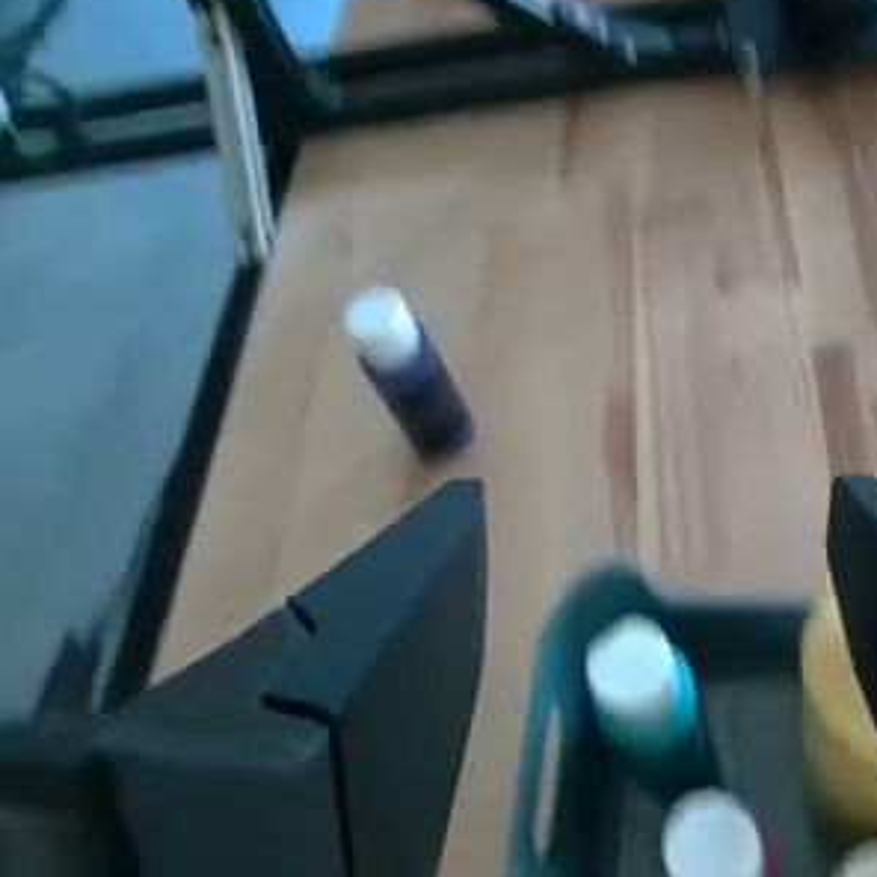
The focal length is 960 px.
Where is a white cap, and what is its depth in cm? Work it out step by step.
Position in the image: (727, 837)
Edge pixels: (665, 834), (757, 834)
Apparent size = 757 − 665 = 92 px
Real size ≈ 2.5 cm
Depth = focal length × real size ÷ apparent size = 960 × 2.5 ÷ 92 = 26.1 cm
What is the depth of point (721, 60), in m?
0.606
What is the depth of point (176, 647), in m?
0.445
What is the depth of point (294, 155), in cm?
65.2
